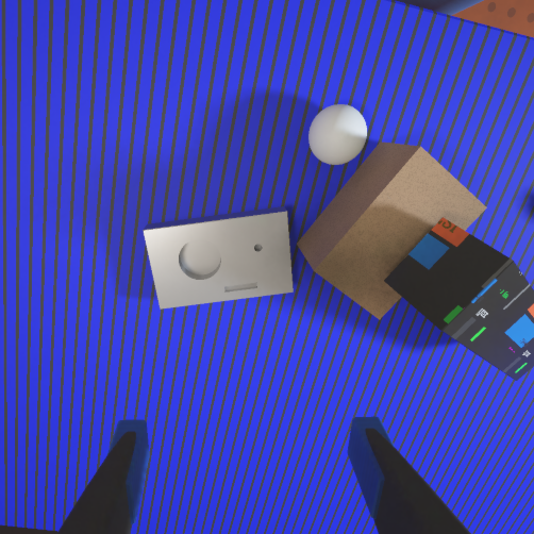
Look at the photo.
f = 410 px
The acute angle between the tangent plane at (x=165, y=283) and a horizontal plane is 0 deg.
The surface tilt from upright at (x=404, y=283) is 28 deg.
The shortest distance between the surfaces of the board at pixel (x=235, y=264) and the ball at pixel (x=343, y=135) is 4.3 cm.
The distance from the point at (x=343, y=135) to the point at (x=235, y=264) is 12.0 cm.
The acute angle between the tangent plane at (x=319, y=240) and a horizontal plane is 90 deg.
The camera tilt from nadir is 20 deg.
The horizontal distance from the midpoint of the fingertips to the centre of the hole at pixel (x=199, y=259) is 2.6 cm.
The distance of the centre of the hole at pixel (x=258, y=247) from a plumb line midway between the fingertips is 2.2 cm.
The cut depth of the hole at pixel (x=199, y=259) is 1.1 cm.
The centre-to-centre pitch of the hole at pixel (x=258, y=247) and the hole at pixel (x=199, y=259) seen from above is 4.6 cm.
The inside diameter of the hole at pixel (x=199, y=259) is 3.3 cm.
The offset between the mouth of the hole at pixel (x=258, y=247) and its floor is 0.8 cm.
